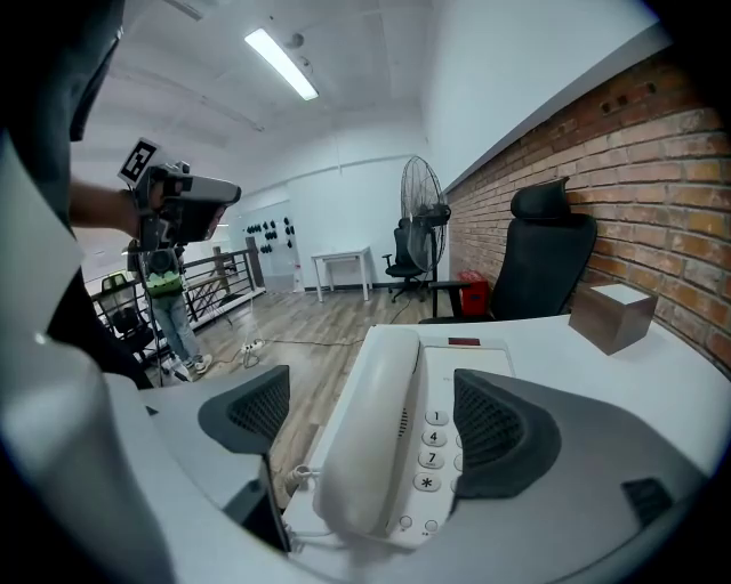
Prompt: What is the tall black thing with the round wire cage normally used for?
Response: It is a fan, used to move air around and keep people cool.

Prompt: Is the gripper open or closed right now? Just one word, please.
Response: Open

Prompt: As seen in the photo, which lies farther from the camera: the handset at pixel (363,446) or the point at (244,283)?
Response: point at (244,283)

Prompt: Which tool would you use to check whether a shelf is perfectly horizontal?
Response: A spirit level

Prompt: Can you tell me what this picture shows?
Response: A gripper is poised over a white corded telephone on a white desk, in a room with a brick wall, office chairs, a standing fan and a person in the background.

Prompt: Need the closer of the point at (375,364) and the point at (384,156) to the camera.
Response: point at (375,364)

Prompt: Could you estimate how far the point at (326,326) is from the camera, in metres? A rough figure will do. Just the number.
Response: 1.9

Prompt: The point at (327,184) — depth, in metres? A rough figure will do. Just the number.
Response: 2.6

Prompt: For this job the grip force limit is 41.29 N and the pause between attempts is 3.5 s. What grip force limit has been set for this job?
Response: The grip force limit is 41.29 N.

